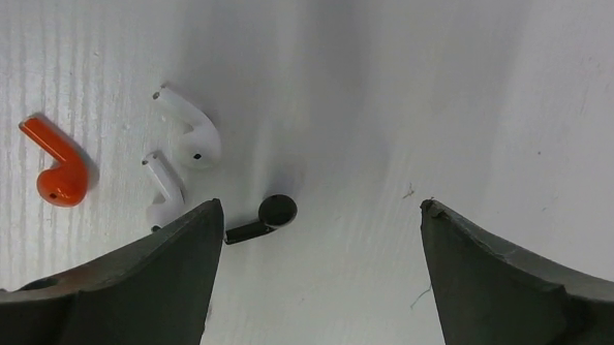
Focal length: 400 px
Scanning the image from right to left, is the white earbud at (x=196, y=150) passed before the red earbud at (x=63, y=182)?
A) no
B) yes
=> B
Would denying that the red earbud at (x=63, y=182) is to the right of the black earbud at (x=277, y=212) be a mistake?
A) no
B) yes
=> A
